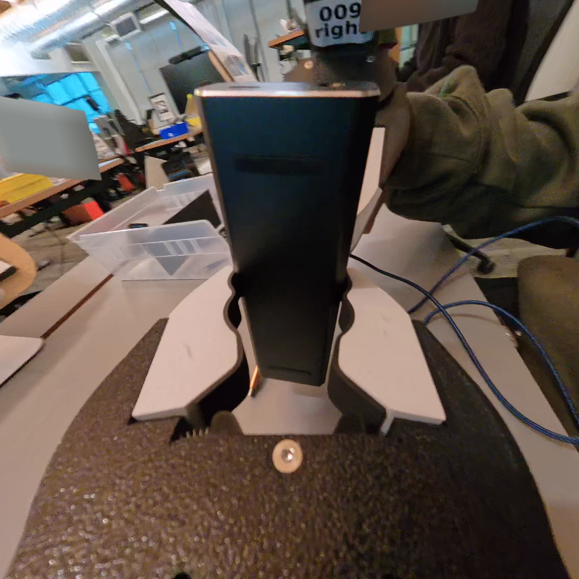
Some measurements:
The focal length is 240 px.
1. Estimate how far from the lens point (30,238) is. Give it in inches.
151.7 in
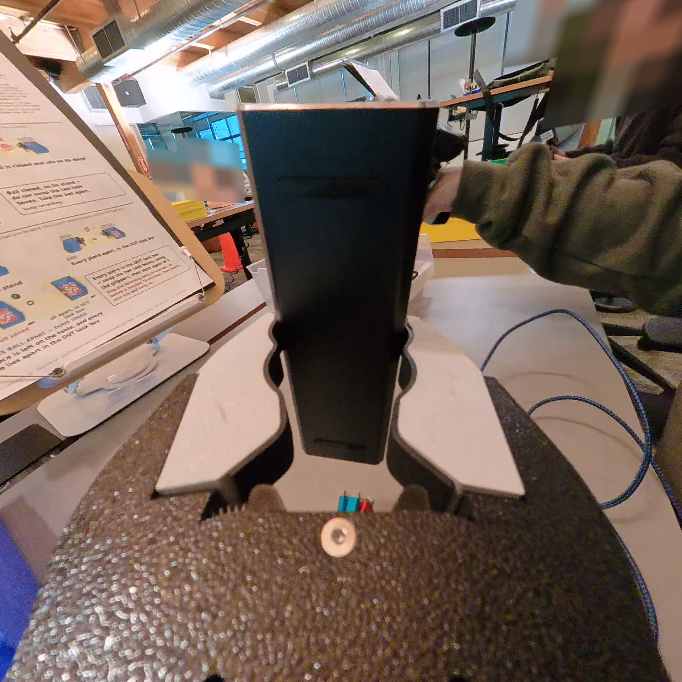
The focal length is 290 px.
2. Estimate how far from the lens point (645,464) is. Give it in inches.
8.6 in
